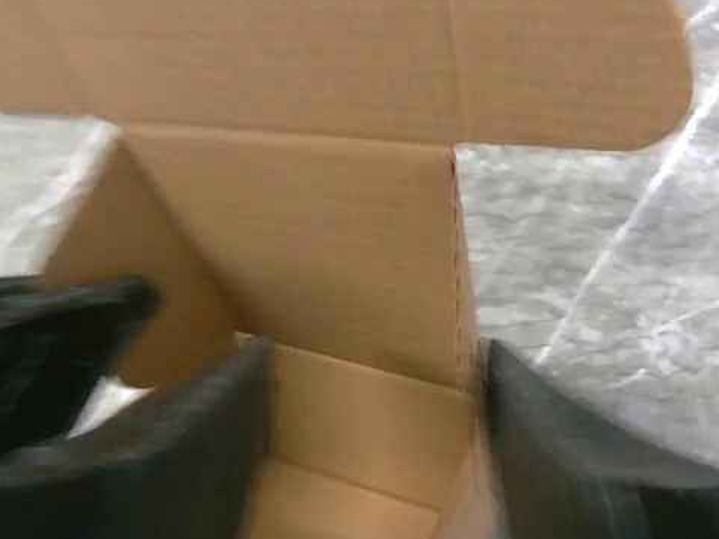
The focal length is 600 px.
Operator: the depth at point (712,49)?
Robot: 297 mm.
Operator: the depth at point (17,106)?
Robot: 164 mm.
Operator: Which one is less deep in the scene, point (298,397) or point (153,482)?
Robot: Point (153,482).
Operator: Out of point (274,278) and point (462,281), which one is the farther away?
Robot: Point (274,278).
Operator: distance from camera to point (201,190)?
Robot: 171 mm.
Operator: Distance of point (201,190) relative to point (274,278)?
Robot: 38 mm.
